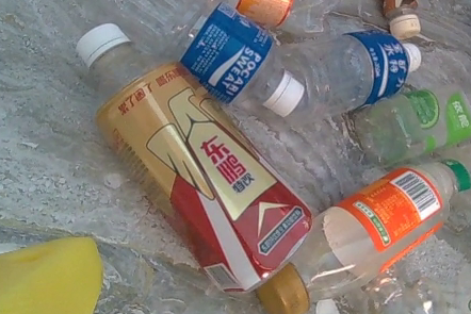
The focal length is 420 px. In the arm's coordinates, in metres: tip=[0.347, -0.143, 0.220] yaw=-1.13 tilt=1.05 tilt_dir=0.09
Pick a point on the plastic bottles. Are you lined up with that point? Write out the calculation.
Plastic bottles: pixel (202, 179)
Where the gripper would land if lowered straight down: (129, 306)
Offset right in the image ≈ 0.016 m
Offset up in the image ≈ 0.062 m
Image right, in the arm's axes = (cos(yaw), sin(yaw)) = (cos(-1.13), sin(-1.13)) = (0.427, -0.904)
Image up, in the arm's axes = (-sin(yaw), cos(yaw)) = (0.904, 0.427)
Move = offset right * image right + offset up * image up = 0.016 * (0.427, -0.904) + 0.062 * (0.904, 0.427) = (0.063, 0.012) m
Target = tip + move = (0.347, -0.143) + (0.063, 0.012) = (0.410, -0.131) m
Distance to move = sqrt(0.063^2 + 0.012^2) = 0.064 m
Lined up (within 0.02 m)? 0.064 >= 0.02, so no
